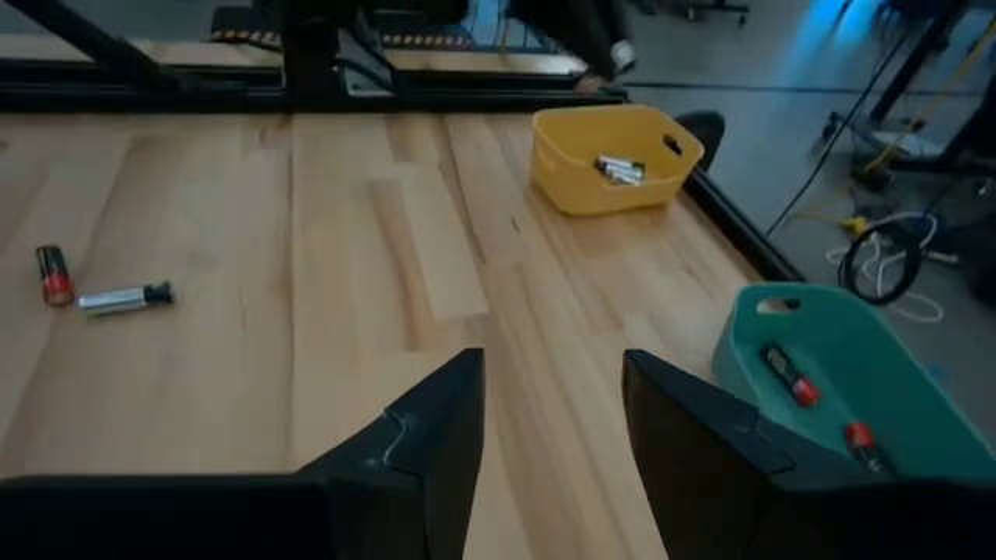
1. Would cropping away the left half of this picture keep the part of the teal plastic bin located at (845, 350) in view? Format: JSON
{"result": "yes"}
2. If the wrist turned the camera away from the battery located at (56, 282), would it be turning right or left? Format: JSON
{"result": "right"}
